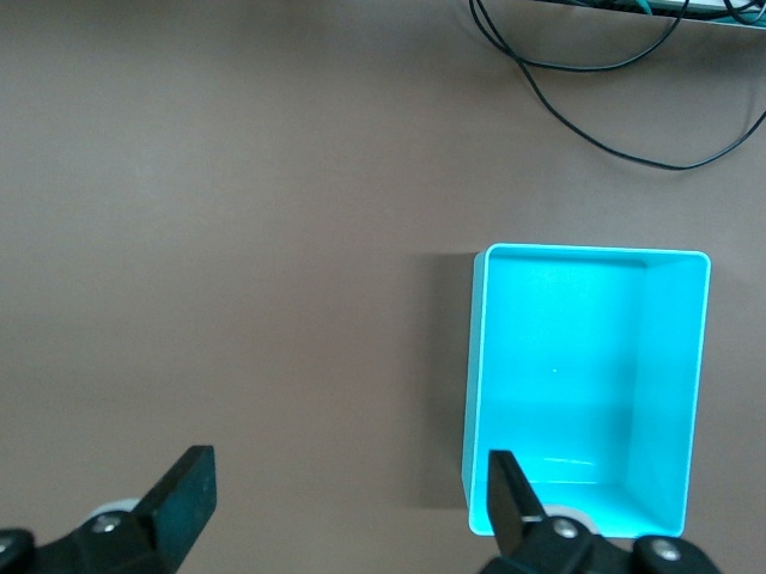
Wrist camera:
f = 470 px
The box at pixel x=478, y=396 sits 50 centimetres from the camera.
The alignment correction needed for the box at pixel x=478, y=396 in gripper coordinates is 11 centimetres to the right and 10 centimetres down.
